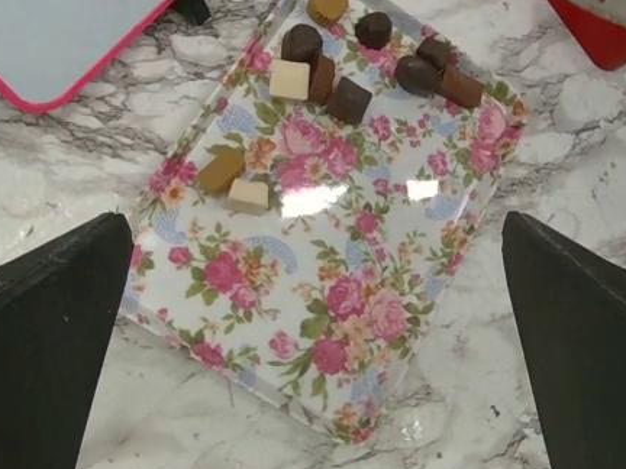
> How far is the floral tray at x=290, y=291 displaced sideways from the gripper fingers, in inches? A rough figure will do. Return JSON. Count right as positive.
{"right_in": -1}
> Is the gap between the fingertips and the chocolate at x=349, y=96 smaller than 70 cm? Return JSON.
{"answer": true}
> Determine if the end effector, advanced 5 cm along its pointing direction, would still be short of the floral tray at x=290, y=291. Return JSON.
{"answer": true}
